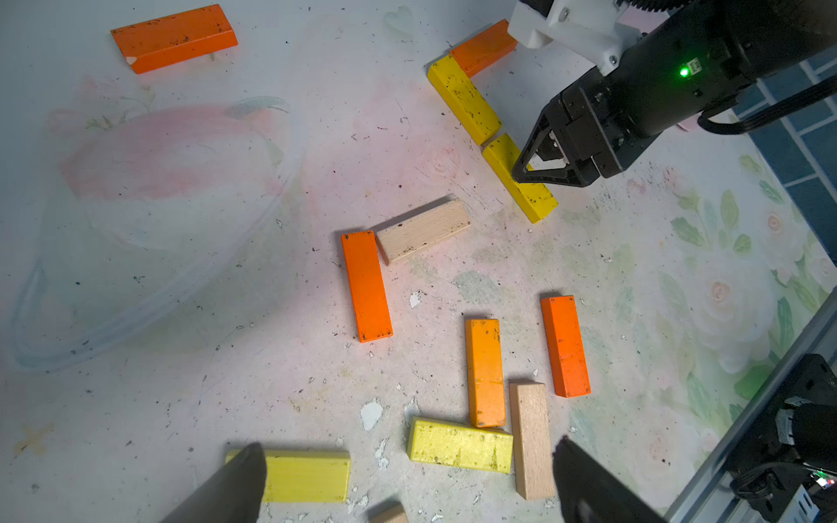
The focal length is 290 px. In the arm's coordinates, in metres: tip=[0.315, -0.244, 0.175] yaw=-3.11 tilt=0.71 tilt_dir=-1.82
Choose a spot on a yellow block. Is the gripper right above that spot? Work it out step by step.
Yellow block: pixel (449, 79)
Going straight down, the gripper lands at: (367, 381)
Offset right in the picture ≈ 0.074 m
Offset up in the picture ≈ 0.274 m
Picture right, in the arm's axes = (cos(yaw), sin(yaw)) = (cos(-3.11), sin(-3.11)) = (-1.000, -0.032)
Picture up, in the arm's axes = (-sin(yaw), cos(yaw)) = (0.032, -1.000)
Move = offset right × picture right + offset up × picture up = 0.074 × (-1.000, -0.032) + 0.274 × (0.032, -1.000) = (-0.065, -0.276) m
Target = tip + move = (0.315, -0.244) + (-0.065, -0.276) = (0.250, -0.520) m
Distance to move = √((-0.065)² + (-0.276)²) = 0.284 m
Lined up (within 0.02 m)? 0.284 ≥ 0.02, so no
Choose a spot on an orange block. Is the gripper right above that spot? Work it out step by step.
Orange block: pixel (167, 40)
Going straight down, the gripper lands at: (367, 381)
Offset right in the picture ≈ -0.175 m
Offset up in the picture ≈ 0.264 m
Picture right, in the arm's axes = (cos(yaw), sin(yaw)) = (cos(-3.11), sin(-3.11)) = (-1.000, -0.032)
Picture up, in the arm's axes = (-sin(yaw), cos(yaw)) = (0.032, -1.000)
Move = offset right × picture right + offset up × picture up = -0.175 × (-1.000, -0.032) + 0.264 × (0.032, -1.000) = (0.183, -0.258) m
Target = tip + move = (0.315, -0.244) + (0.183, -0.258) = (0.498, -0.502) m
Distance to move = √(0.183² + (-0.258)²) = 0.316 m
Lined up (within 0.02 m)? 0.316 ≥ 0.02, so no
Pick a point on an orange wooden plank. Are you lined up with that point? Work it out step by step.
Orange wooden plank: pixel (571, 378)
Going straight down, the gripper lands at: (367, 381)
Offset right in the picture ≈ 0.189 m
Offset up in the picture ≈ -0.002 m
Picture right, in the arm's axes = (cos(yaw), sin(yaw)) = (cos(-3.11), sin(-3.11)) = (-1.000, -0.032)
Picture up, in the arm's axes = (-sin(yaw), cos(yaw)) = (0.032, -1.000)
Move = offset right × picture right + offset up × picture up = 0.189 × (-1.000, -0.032) + (-0.002) × (0.032, -1.000) = (-0.189, -0.004) m
Target = tip + move = (0.315, -0.244) + (-0.189, -0.004) = (0.126, -0.248) m
Distance to move = √((-0.189)² + (-0.004)²) = 0.189 m
Lined up (within 0.02 m)? 0.189 ≥ 0.02, so no
